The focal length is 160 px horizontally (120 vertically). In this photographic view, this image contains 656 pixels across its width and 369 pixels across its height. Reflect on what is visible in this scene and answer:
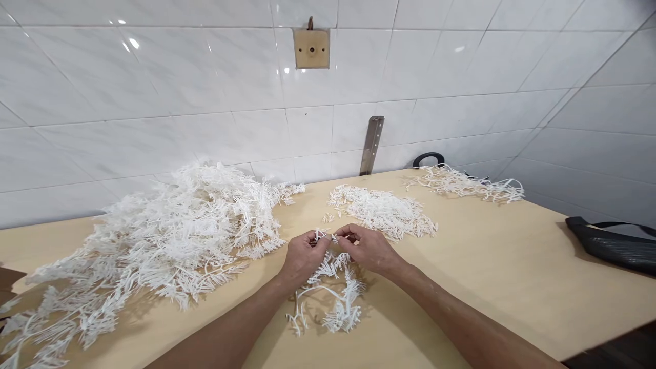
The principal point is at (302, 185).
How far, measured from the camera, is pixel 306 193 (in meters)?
0.60

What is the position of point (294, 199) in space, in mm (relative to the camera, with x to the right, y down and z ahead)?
(-29, 65, 571)

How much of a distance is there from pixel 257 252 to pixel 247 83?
0.55 meters

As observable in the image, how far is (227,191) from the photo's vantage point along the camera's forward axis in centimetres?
44.0

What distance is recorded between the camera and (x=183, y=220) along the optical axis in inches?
14.95

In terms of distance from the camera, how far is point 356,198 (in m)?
0.53

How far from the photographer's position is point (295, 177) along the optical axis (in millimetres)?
640

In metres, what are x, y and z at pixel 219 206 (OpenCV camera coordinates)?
(-0.215, 0.071, 0.421)

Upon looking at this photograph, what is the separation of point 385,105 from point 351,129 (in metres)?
0.14

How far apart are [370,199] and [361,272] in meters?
0.27

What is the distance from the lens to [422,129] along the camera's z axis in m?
0.63

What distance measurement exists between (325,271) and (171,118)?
23.28 inches

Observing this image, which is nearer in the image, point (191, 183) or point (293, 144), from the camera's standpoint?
point (191, 183)

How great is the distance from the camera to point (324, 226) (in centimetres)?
44.5

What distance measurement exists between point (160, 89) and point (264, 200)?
1.391 feet

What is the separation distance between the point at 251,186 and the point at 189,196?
0.513 feet

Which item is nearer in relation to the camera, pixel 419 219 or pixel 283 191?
pixel 419 219

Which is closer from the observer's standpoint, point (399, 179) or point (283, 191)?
point (283, 191)

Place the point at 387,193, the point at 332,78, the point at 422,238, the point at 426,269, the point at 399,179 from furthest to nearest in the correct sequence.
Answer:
the point at 399,179 > the point at 387,193 > the point at 332,78 > the point at 422,238 > the point at 426,269

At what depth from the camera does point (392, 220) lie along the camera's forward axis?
1.434 ft

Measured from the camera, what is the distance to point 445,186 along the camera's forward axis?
0.57 metres

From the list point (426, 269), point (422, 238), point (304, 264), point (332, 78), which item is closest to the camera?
point (304, 264)

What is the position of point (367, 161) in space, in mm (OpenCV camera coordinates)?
(262, -130, 659)
